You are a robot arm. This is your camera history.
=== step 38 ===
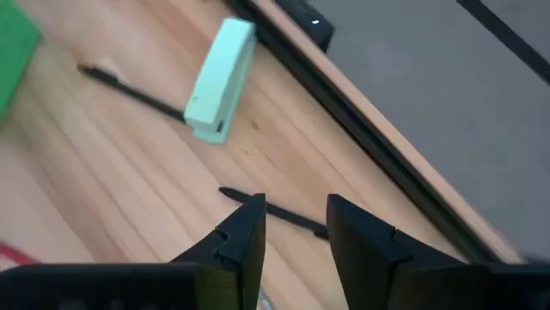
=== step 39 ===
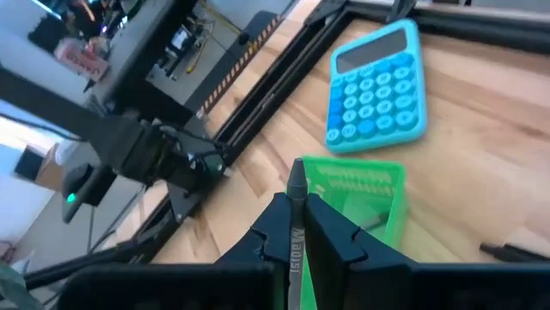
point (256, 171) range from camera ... 41.8 cm
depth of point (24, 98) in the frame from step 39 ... 33.4 cm
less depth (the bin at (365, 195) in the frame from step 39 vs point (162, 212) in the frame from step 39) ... the bin at (365, 195) in the frame from step 39
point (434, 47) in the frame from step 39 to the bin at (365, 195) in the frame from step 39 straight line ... 18.9 cm
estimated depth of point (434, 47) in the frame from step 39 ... 31.6 cm
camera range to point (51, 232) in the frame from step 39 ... 354.1 cm
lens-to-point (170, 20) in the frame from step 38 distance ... 30.7 cm
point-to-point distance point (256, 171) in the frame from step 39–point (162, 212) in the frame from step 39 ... 21.2 cm
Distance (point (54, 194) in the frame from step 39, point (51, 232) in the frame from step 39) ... 66.2 cm
